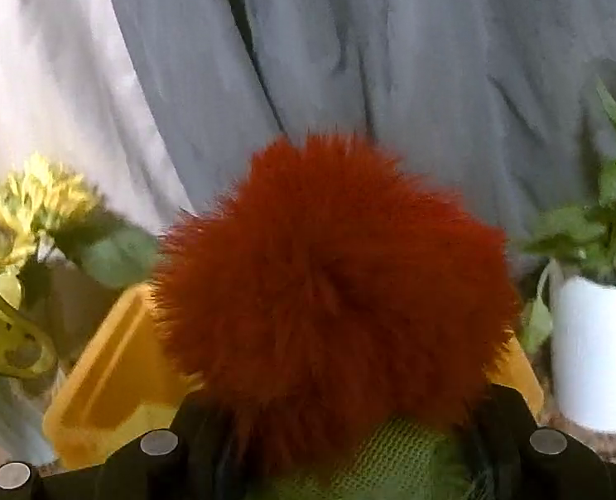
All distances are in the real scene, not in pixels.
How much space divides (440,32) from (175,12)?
0.710 feet

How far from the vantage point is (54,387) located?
40.5 centimetres

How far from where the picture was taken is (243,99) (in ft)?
1.345

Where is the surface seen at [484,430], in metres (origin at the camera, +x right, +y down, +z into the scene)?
(0.029, 0.031, 0.080)

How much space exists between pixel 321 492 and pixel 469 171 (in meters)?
0.382

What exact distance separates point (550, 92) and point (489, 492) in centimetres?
42.8

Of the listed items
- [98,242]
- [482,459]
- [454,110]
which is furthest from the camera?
[98,242]

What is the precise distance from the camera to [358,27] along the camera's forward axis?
0.411 m

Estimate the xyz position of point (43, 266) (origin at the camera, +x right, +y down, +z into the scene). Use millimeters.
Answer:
(-241, 19, 421)

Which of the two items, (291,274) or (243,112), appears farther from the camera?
(243,112)

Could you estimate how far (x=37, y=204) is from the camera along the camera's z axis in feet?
1.217

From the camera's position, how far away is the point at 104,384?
334 mm

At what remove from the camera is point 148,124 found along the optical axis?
0.522 m

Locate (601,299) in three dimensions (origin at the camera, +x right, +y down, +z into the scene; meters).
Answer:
(0.203, 0.038, 0.314)

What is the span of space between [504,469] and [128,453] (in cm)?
6.2

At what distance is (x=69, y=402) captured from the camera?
0.293 metres

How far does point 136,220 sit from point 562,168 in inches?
16.82

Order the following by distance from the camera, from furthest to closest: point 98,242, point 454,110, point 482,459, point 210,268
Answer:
point 98,242 → point 454,110 → point 210,268 → point 482,459

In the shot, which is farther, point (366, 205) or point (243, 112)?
point (243, 112)

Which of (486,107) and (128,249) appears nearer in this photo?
(486,107)

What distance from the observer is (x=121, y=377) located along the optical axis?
0.360m

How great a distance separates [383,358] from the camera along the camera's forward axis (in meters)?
0.079

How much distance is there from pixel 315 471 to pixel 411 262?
39mm
